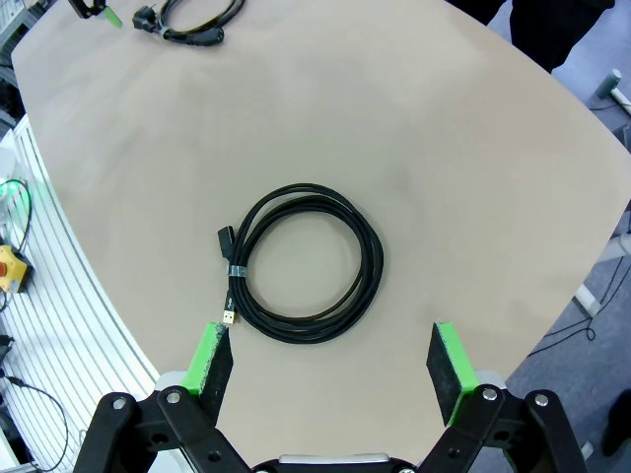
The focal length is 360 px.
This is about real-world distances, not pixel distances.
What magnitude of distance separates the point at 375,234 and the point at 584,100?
5.066ft

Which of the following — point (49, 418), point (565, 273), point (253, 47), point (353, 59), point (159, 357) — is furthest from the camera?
point (49, 418)

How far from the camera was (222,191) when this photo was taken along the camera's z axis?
0.389 metres

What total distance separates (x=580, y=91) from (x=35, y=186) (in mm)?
1998

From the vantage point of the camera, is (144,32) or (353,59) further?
(144,32)

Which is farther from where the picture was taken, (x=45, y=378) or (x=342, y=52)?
(x=45, y=378)

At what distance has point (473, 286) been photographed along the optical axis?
1.081ft

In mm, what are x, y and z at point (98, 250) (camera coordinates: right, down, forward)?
(-283, 6, 405)

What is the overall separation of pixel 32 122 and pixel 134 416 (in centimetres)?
69.0

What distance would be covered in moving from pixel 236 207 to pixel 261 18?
0.288 meters

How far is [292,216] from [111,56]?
0.446m

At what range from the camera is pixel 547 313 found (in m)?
0.311

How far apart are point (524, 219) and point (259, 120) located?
315mm

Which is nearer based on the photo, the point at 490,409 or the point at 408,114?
the point at 490,409

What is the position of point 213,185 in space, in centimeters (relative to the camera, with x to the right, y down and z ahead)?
(-11.8, -6.9, 39.2)

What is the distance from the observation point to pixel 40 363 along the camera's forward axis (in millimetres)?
558

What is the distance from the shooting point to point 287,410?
1.097 feet

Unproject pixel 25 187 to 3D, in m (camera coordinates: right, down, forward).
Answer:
(-0.700, -0.140, 0.647)

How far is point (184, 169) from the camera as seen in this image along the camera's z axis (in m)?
0.403

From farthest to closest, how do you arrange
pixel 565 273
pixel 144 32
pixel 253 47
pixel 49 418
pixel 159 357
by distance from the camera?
pixel 49 418 > pixel 144 32 > pixel 253 47 > pixel 159 357 > pixel 565 273

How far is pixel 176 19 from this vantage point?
1.531 ft

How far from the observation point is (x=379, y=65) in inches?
15.39

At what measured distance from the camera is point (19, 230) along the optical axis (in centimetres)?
62.9
